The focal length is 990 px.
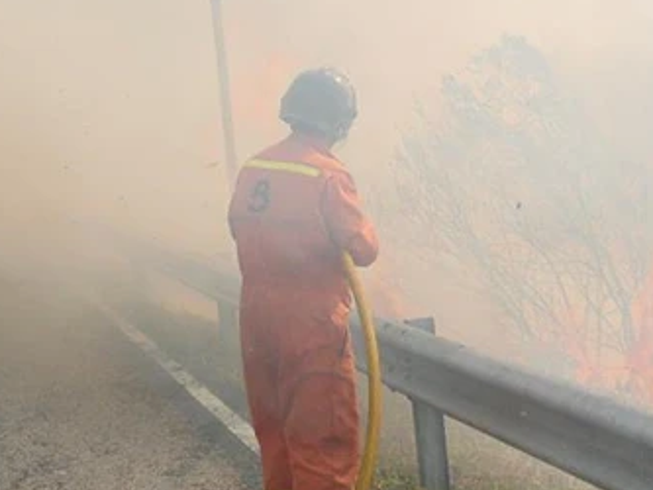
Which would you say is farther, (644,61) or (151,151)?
(644,61)

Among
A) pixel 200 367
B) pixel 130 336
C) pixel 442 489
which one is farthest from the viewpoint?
pixel 130 336

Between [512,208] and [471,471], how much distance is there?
37.8 meters

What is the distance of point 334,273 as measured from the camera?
139 inches

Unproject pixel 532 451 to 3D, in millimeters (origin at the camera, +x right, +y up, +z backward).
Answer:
(763, -769, -3610)

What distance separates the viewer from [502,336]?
4074 cm

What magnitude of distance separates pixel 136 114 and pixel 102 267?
56.2 ft

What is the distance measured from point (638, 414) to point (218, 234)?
20.5 m

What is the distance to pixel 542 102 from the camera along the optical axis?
1565 inches

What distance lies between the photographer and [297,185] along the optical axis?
3477mm

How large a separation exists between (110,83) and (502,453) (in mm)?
26309

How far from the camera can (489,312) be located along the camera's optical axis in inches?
1644

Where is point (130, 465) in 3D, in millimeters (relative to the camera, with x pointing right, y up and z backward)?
(-969, -1098, -5009)

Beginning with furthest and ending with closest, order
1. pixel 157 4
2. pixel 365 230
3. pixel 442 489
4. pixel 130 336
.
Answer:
1. pixel 157 4
2. pixel 130 336
3. pixel 442 489
4. pixel 365 230

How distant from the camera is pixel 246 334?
3.68 metres

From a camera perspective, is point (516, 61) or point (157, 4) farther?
point (516, 61)

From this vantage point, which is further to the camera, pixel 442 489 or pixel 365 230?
pixel 442 489

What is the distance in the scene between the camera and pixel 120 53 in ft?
97.5

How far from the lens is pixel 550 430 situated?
3.51m

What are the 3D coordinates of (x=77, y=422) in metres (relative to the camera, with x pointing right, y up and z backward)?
(-1.43, -1.03, -5.85)

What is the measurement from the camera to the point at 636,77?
41137 mm

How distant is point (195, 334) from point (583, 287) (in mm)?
35077

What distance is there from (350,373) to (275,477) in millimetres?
513
